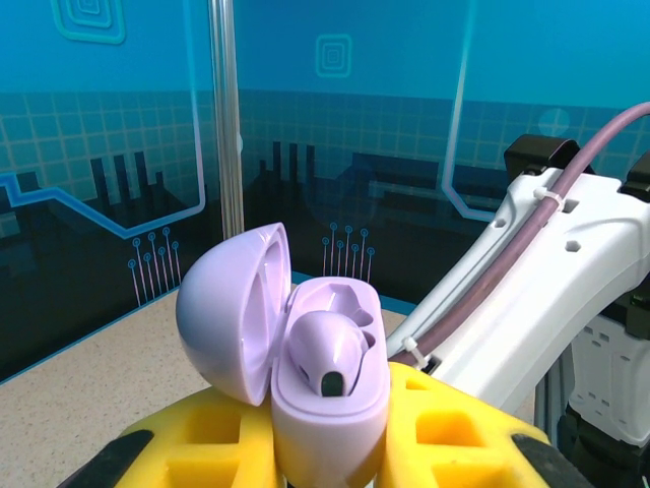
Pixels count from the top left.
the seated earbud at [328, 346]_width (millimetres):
13
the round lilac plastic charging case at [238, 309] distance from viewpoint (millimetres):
59
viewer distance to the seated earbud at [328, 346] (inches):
2.4
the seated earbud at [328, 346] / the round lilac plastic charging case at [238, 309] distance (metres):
0.015
